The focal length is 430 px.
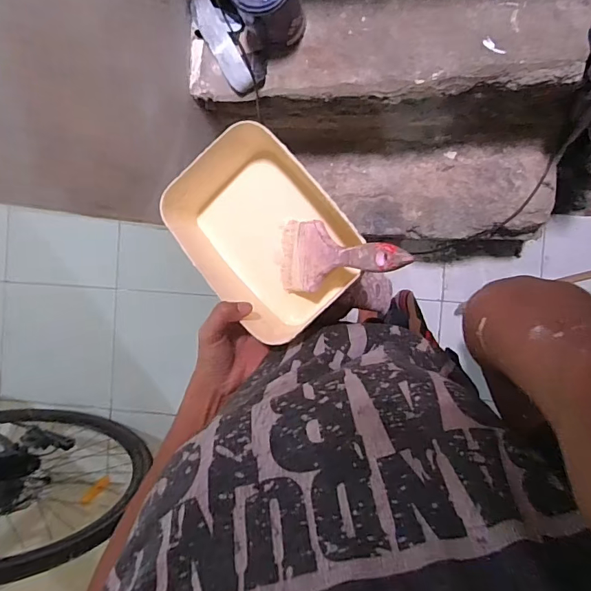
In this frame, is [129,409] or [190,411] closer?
[190,411]

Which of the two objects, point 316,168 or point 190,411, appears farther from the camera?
point 316,168

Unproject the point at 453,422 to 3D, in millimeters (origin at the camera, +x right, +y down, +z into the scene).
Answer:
(88, 69, 240)

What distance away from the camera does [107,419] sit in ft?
5.23

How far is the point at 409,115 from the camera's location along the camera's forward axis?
38.62 inches

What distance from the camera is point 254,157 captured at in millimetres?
464

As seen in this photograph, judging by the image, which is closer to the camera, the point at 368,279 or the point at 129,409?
the point at 368,279

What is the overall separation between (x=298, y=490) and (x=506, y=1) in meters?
0.90

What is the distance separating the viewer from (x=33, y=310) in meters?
1.66

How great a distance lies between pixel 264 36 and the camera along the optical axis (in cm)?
78.7

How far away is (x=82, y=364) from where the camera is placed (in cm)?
162.4

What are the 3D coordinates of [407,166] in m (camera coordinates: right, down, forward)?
(0.291, -0.333, 1.071)

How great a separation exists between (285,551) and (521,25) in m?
0.91

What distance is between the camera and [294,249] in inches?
18.24

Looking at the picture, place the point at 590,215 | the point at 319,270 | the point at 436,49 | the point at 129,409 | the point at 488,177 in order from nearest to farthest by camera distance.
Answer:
the point at 319,270
the point at 436,49
the point at 488,177
the point at 590,215
the point at 129,409

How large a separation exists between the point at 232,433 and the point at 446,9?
85.6cm

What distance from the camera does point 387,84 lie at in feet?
2.60

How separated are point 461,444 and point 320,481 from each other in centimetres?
7.7

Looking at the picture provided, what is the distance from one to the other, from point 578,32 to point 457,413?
857 mm

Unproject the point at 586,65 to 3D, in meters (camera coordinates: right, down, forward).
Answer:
(0.544, -0.429, 0.727)

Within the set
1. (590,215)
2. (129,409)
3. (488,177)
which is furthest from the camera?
(129,409)

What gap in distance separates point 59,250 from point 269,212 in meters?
0.80

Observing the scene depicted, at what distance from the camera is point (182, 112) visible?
0.84 m
